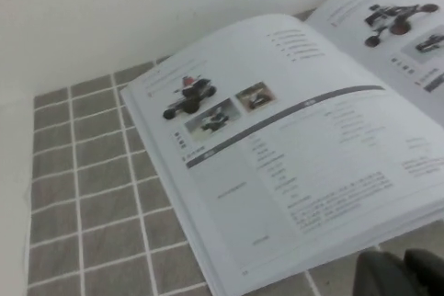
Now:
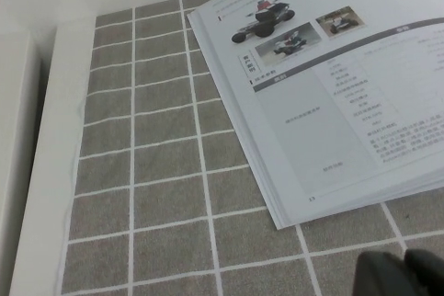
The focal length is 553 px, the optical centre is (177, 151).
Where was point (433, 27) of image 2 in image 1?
[336, 99]
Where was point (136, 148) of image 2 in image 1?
[83, 232]
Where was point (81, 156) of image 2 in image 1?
[31, 244]
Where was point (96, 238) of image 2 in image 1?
out of view
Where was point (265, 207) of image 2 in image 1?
[204, 283]
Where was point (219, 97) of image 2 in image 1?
[156, 175]
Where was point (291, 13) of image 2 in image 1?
[213, 89]
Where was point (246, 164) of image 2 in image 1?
[185, 240]
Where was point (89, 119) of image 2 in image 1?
[36, 206]
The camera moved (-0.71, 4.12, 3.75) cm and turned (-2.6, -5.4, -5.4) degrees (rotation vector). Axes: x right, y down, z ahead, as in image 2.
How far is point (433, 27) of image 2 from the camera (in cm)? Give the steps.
Same point in image 1: (336, 99)
Lens distortion: small
Without the rotation = (336, 99) rotated by (2.6, 5.4, 5.4) degrees = (401, 90)
Shift in y = 90 - 27 = 63 px
Pixels from centre = 90 - 151 = -61 px
Depth = (focal length * move down - pixels from centre * move ahead) / shift = (553 * 4.12 - (-61) * 3.75) / 63 = (2278.36 - (-228.75)) / 63 = 2507.11 / 63 = 39.8 cm
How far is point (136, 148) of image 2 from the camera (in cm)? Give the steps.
Same point in image 1: (83, 232)
Lens distortion: small
Without the rotation = (83, 232) rotated by (2.6, 5.4, 5.4) degrees = (130, 199)
Shift in y = 199 - 148 = 51 px
Pixels from centre = 199 - 151 = 48 px
Depth = (focal length * move down - pixels from centre * move ahead) / shift = (553 * 4.12 - 48 * 3.75) / 51 = (2278.36 - 180) / 51 = 2098.36 / 51 = 41.1 cm
